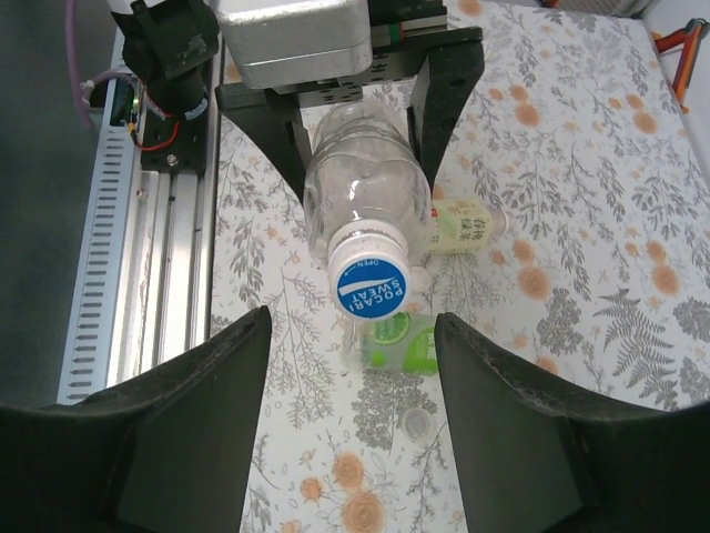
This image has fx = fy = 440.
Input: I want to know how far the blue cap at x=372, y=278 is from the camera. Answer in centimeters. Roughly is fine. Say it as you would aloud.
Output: fifteen centimetres
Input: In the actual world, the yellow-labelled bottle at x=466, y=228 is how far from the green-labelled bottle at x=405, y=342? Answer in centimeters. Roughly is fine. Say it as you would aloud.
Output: fifteen centimetres
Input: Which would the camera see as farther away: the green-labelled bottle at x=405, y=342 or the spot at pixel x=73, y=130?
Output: the spot at pixel x=73, y=130
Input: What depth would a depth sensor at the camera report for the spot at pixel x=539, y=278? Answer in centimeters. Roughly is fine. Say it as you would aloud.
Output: fifty-four centimetres
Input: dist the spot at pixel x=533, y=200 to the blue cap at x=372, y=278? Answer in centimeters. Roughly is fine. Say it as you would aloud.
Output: fifty centimetres
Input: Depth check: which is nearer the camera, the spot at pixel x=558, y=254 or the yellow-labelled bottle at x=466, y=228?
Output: the yellow-labelled bottle at x=466, y=228
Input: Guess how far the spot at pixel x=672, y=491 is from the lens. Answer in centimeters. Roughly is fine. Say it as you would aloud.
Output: four centimetres
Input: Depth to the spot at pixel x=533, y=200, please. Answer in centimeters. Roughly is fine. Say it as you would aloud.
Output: fifty-eight centimetres
